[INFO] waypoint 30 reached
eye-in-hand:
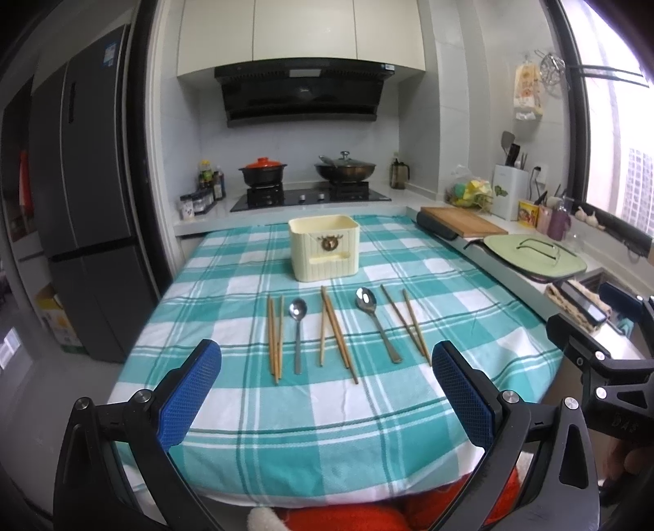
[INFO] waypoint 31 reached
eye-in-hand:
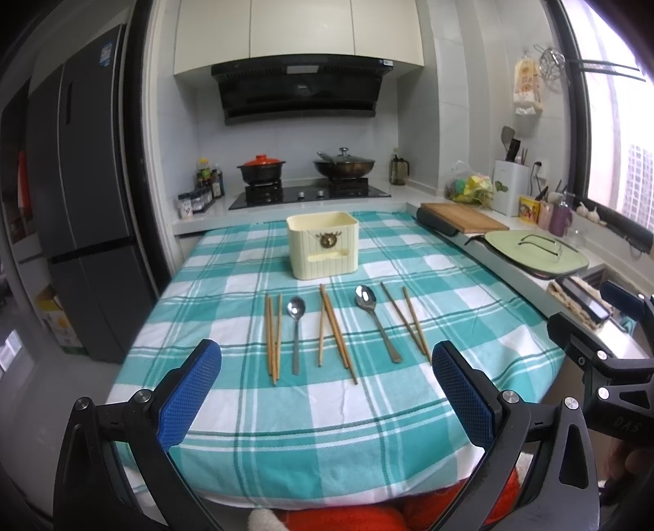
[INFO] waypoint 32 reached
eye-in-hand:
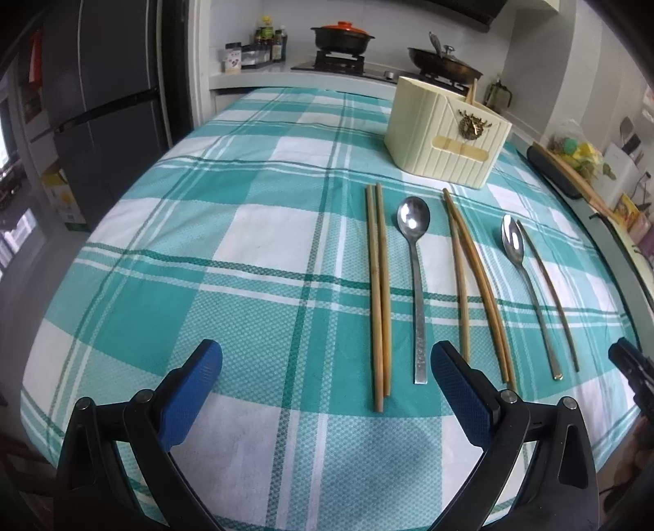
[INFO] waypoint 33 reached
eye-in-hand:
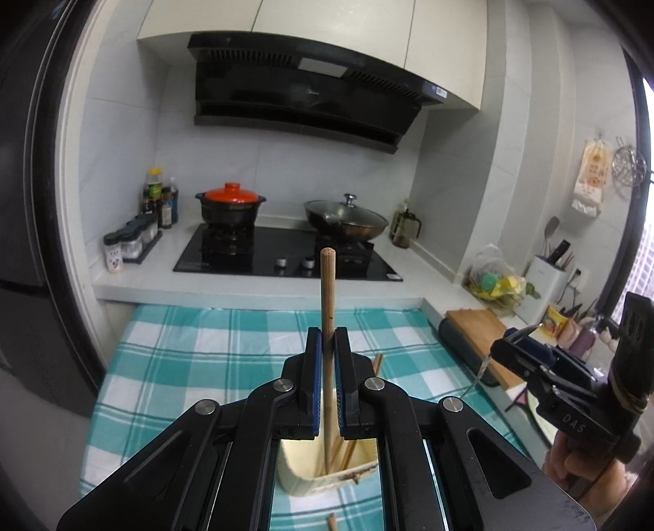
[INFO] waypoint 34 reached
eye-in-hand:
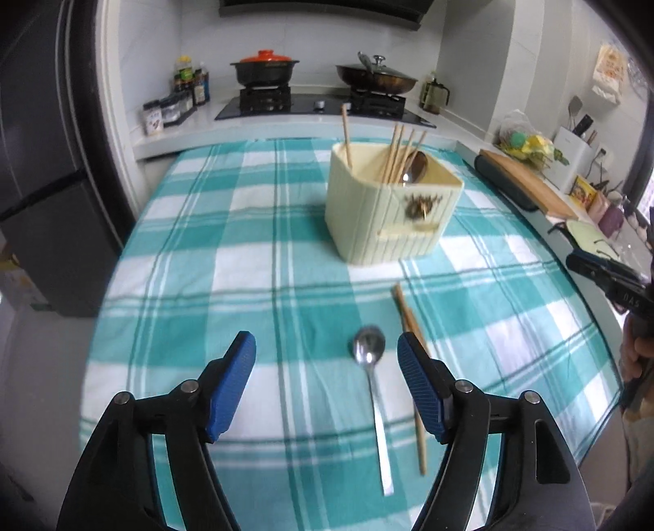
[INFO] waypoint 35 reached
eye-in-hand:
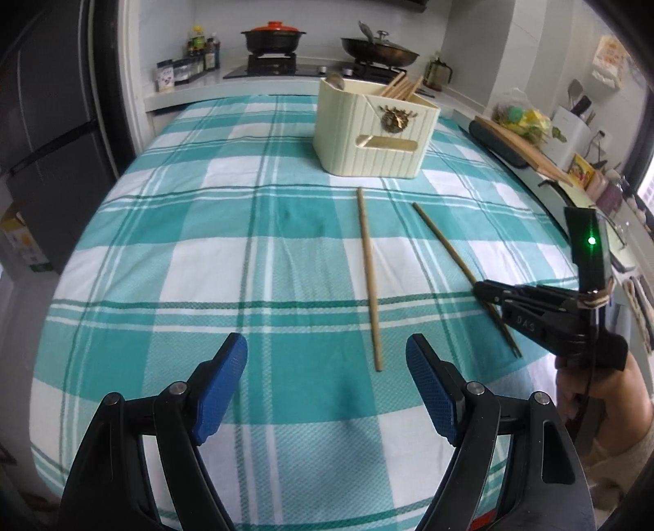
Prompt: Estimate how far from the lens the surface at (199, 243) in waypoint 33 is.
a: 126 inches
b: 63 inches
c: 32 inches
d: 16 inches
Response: c

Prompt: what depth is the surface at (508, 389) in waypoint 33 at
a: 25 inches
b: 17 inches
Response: b

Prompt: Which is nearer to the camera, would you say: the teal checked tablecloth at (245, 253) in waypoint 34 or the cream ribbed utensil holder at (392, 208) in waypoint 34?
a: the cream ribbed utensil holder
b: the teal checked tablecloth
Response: a

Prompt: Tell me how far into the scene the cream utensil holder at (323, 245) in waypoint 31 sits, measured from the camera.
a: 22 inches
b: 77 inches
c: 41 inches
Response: a

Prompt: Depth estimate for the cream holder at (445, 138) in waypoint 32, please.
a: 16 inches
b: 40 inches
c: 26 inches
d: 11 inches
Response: d

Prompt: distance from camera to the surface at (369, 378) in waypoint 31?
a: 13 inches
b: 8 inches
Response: a

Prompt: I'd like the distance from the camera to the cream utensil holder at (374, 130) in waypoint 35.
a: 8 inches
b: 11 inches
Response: b

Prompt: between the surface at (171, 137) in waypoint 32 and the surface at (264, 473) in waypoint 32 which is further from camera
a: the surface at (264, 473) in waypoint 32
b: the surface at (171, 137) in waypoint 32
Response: b

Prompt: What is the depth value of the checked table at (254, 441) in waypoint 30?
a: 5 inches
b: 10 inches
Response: b

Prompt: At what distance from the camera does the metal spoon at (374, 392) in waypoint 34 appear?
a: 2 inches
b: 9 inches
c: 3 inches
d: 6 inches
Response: b

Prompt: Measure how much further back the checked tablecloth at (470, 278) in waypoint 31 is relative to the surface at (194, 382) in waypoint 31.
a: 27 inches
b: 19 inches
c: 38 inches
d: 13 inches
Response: b

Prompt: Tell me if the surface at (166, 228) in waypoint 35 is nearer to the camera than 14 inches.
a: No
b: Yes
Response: b

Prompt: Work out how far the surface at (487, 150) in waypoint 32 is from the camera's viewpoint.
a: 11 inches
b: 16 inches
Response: a

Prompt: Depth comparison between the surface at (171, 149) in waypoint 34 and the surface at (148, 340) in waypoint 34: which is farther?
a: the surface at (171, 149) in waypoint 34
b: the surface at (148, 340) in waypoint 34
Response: a

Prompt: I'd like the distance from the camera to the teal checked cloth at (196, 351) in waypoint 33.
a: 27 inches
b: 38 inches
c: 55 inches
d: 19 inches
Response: d

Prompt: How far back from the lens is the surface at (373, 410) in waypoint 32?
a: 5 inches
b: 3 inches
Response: a

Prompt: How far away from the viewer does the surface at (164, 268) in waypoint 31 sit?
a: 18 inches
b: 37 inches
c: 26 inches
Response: b

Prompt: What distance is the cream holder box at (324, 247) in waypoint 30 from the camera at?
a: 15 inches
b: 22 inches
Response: b

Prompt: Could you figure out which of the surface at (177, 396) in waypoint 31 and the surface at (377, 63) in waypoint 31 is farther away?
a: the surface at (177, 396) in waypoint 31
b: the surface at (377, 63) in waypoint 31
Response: b

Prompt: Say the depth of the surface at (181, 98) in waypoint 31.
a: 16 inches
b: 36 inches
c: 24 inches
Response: b

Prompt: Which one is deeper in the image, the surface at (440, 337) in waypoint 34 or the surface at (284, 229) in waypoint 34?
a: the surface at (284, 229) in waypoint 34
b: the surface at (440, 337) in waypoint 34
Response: a

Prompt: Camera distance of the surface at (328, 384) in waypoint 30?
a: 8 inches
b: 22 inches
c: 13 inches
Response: c

